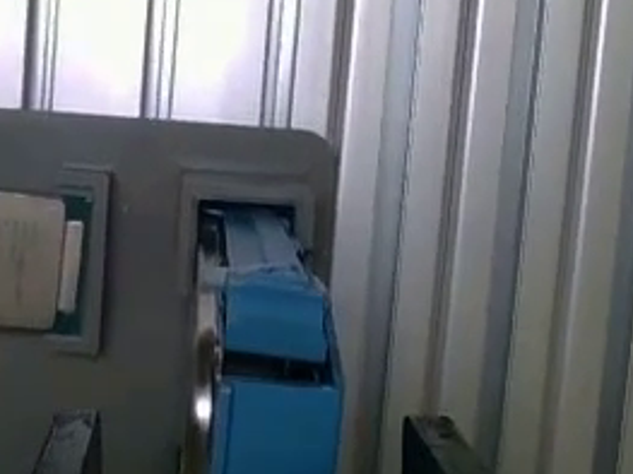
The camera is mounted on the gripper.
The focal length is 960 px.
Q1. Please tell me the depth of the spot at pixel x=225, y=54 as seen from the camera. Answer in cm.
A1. 30.4

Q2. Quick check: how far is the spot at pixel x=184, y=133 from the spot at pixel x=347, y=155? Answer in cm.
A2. 5.4

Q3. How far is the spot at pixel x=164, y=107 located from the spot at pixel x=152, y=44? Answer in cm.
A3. 2.1

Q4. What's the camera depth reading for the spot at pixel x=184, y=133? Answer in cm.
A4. 30.0

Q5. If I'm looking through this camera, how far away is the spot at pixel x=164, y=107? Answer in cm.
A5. 30.5

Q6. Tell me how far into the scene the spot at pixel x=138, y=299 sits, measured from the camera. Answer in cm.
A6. 30.4

